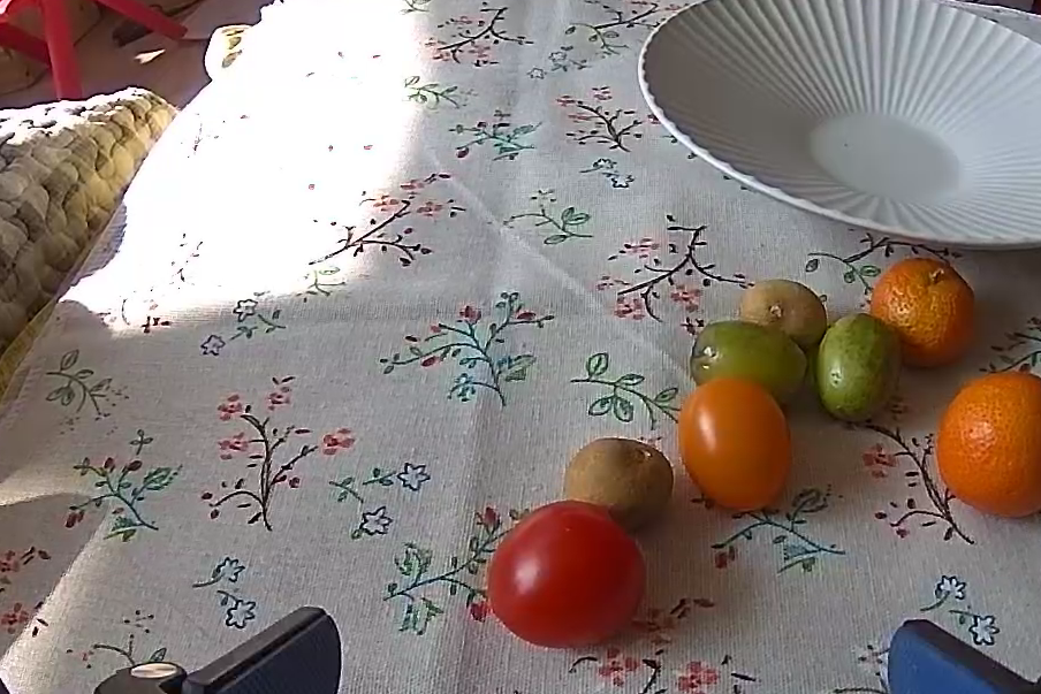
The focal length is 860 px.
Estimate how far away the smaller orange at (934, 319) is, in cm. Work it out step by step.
Actual span ≈ 3.7 cm
Endpoints: (894, 264), (961, 357)
Span in pixels = √((961 − 894)² + (357 − 264)²) = 115 px
Depth = focal length × actual span ÷ span in pixels = 860 × 3.7 ÷ 115 = 27.7 cm
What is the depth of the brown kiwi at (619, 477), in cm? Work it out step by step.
Actual span ≈ 2.8 cm
Endpoints: (574, 453), (669, 503)
Span in pixels = √((669 − 574)² + (503 − 453)²) = 107 px
Depth = focal length × actual span ÷ span in pixels = 860 × 2.8 ÷ 107 = 22.5 cm
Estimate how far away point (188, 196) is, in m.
0.339
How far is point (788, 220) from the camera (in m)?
0.317
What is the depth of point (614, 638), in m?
0.214
